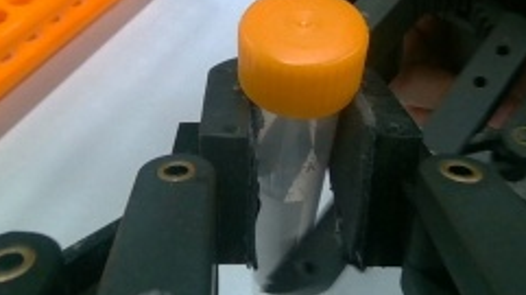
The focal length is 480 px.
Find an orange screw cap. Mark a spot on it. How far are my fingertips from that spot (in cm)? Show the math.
Where the fingertips would meet: at (282, 100), depth ≈ 11.2 cm
Orange screw cap: at (302, 49), depth ≈ 7.8 cm
Forward = object depth − fingertip depth = 7.8 − 11.2 = -3.4 cm
Right of the fingertips ≈ 0.0 cm
Down from the fingertips ≈ -0.9 cm
Total distance = √(forward² + right² + down²) = √((-3.4)² + 0.0² + (-0.9)²) = 3.5 cm
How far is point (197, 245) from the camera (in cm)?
5.8
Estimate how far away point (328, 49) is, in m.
0.08
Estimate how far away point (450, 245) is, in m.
0.06
